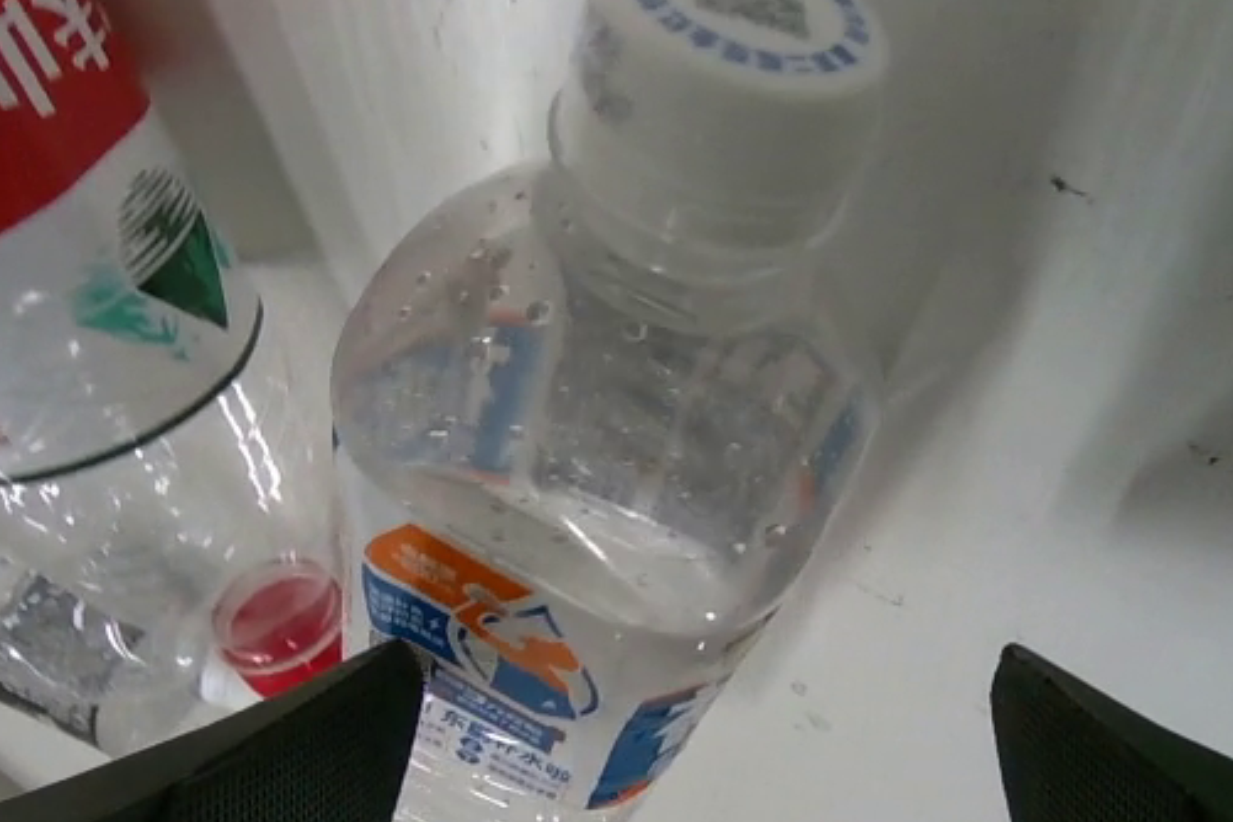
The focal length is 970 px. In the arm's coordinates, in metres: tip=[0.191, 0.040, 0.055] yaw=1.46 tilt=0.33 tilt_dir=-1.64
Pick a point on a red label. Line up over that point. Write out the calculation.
Red label: at (47, 82)
Spot straight below the gripper: (705, 665)
Gap right in the picture ≈ -0.101 m
Gap up in the picture ≈ 0.065 m
Picture right, in the arm's axes = (cos(yaw), sin(yaw)) = (cos(1.46), sin(1.46)) = (0.111, 0.994)
Picture up, in the arm's axes = (-sin(yaw), cos(yaw)) = (-0.994, 0.111)
Move = gap right × picture right + gap up × picture up = -0.101 × (0.111, 0.994) + 0.065 × (-0.994, 0.111) = (-0.076, -0.093) m
New position = tip + move = (0.191, 0.040) + (-0.076, -0.093) = (0.115, -0.053) m
Distance to move = √((-0.076)² + (-0.093)²) = 0.120 m
Already lined up (within 0.02 m)? 0.120 ≥ 0.02, so no
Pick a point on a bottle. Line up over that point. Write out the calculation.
Bottle: at (606, 390)
Spot straight below the gripper: (705, 665)
Gap right in the picture ≈ -0.013 m
Gap up in the picture ≈ 0.048 m
Picture right, in the arm's axes = (cos(yaw), sin(yaw)) = (cos(1.46), sin(1.46)) = (0.111, 0.994)
Picture up, in the arm's axes = (-sin(yaw), cos(yaw)) = (-0.994, 0.111)
Move = gap right × picture right + gap up × picture up = -0.013 × (0.111, 0.994) + 0.048 × (-0.994, 0.111) = (-0.049, -0.008) m
New position = tip + move = (0.191, 0.040) + (-0.049, -0.008) = (0.142, 0.032) m
Distance to move = √((-0.049)² + (-0.008)²) = 0.050 m
Already lined up (within 0.02 m)? 0.050 ≥ 0.02, so no
